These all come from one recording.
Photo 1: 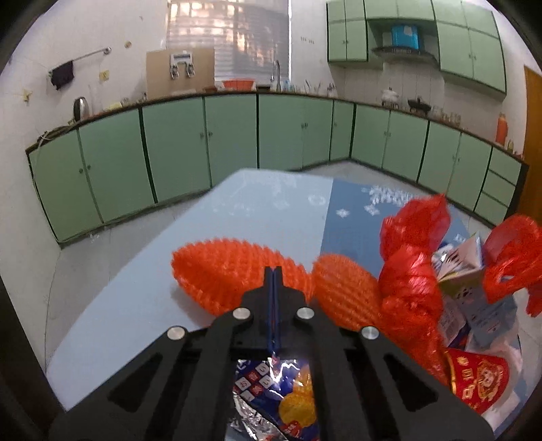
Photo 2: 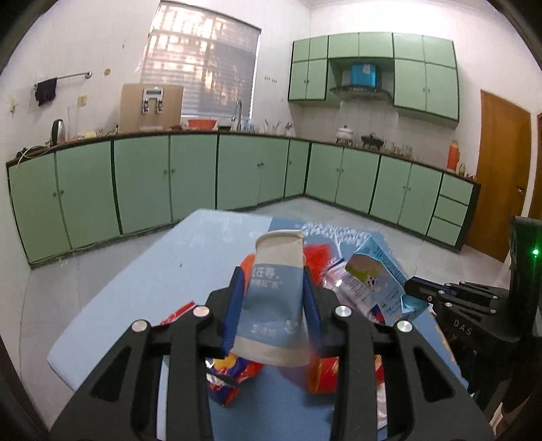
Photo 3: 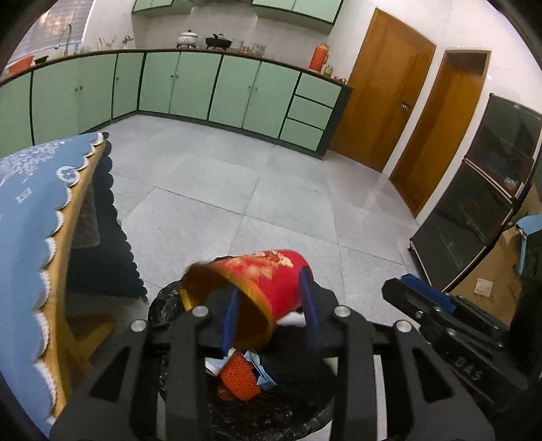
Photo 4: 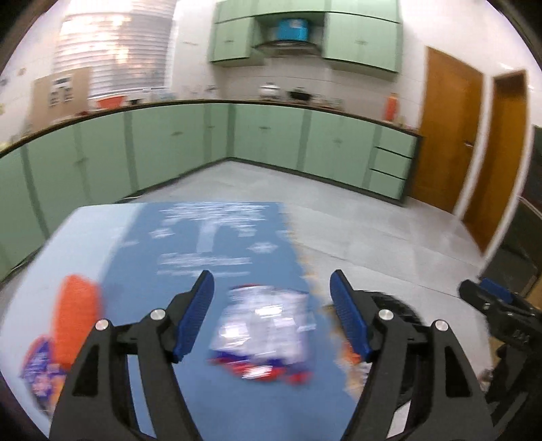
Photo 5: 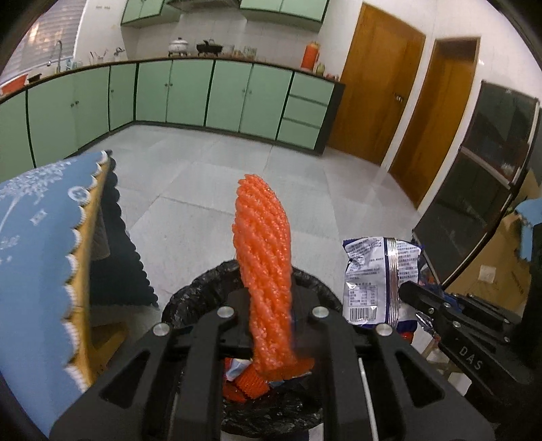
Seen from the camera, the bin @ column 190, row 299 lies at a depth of 0.32 m.
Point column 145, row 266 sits 0.66 m from the camera.
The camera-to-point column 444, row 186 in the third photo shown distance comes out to 1.37 m.
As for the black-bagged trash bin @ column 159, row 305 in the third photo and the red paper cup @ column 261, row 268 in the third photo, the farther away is the black-bagged trash bin.
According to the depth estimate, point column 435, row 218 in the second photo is 1.69 m from the camera.
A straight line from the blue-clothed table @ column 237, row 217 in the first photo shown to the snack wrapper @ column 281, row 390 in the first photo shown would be 0.25 m long.
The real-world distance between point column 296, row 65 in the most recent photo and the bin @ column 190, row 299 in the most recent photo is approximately 2.43 m.
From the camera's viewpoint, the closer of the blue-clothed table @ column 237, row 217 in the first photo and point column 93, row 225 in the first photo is the blue-clothed table @ column 237, row 217 in the first photo.
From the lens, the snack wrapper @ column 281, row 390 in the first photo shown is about 0.11 m away.
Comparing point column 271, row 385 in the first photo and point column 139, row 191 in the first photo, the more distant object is point column 139, row 191 in the first photo.
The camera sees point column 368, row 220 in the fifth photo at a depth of 1.27 m.
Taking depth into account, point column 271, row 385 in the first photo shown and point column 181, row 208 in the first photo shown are 1.49 m apart.
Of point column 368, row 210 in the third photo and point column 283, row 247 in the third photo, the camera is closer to point column 283, row 247 in the third photo.
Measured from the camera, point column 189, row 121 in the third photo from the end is 1.84 m away.
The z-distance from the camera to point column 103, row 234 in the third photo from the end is 0.34 m.
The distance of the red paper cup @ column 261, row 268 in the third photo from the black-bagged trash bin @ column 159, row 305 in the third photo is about 0.25 m.
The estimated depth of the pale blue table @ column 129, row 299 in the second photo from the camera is 0.25 m.
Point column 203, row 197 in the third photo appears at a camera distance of 1.01 m.
